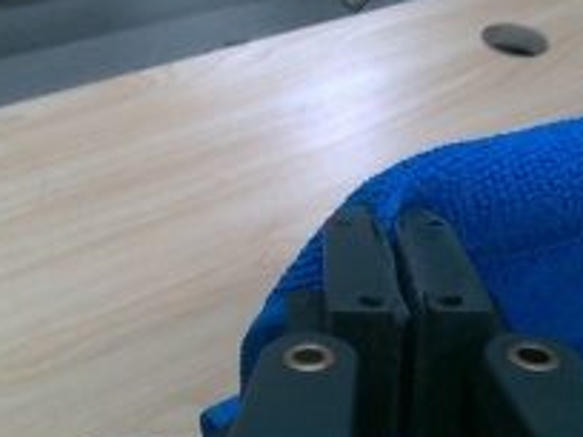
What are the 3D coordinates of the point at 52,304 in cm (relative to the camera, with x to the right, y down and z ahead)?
(-10.5, 3.8, 27.8)

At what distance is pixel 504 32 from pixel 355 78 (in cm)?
13.5

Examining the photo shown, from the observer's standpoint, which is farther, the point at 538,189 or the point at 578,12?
the point at 578,12

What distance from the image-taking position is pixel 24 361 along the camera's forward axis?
25.7cm

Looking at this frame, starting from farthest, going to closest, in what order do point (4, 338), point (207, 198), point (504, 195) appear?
point (207, 198) → point (4, 338) → point (504, 195)

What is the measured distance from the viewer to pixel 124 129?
1.202ft

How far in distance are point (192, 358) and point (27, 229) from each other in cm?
11.5

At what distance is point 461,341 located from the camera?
0.076m

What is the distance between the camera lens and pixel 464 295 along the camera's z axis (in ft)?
0.261

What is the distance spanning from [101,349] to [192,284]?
4.9cm

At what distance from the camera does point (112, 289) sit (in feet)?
0.931

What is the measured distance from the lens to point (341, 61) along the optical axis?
42.5 centimetres

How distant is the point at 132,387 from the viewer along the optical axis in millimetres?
249

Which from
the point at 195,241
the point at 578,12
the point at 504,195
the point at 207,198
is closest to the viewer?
the point at 504,195

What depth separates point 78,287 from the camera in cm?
28.5

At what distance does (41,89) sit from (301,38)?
1.139 meters

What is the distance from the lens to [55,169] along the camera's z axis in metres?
0.341

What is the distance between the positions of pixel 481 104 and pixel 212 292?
21.8cm

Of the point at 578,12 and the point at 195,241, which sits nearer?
the point at 195,241

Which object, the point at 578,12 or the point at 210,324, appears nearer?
the point at 210,324

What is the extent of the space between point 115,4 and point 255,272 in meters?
1.609

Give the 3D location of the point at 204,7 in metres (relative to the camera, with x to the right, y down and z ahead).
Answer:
(-0.236, -0.577, 1.706)

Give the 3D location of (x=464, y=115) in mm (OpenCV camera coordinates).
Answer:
(108, -64, 382)
